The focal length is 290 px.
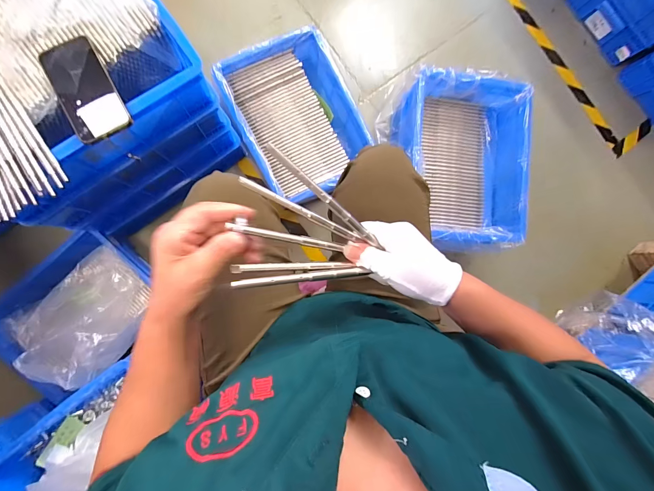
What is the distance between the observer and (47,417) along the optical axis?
19.47 inches

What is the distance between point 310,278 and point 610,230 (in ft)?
4.20

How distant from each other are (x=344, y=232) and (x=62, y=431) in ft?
2.11

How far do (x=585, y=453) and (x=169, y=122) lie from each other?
0.65 metres

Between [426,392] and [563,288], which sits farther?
[563,288]

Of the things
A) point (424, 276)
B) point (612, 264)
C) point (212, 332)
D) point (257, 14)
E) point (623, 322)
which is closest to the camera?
point (424, 276)

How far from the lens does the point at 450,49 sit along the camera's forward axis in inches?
36.33

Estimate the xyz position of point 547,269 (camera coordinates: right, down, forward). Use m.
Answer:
(0.961, 0.105, 1.281)

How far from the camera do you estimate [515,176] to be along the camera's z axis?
750 mm

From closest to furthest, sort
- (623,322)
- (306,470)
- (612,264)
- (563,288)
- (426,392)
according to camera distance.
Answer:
(306,470) → (426,392) → (623,322) → (612,264) → (563,288)

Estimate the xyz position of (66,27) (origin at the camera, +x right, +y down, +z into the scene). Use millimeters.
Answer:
(-381, -319, 431)

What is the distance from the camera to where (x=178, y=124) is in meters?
0.54

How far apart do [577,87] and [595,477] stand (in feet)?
3.91

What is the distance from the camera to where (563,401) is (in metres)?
0.20

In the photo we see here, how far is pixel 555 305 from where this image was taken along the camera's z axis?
1277 mm

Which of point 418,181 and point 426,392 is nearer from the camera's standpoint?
point 426,392

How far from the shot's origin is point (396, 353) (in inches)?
9.07

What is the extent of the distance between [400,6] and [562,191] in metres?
0.90

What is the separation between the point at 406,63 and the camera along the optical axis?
90.1cm

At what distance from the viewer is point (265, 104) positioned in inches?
31.86

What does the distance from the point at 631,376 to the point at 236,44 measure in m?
1.27

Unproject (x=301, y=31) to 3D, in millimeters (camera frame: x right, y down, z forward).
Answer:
(-68, -566, 778)

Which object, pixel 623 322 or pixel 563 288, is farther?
pixel 563 288
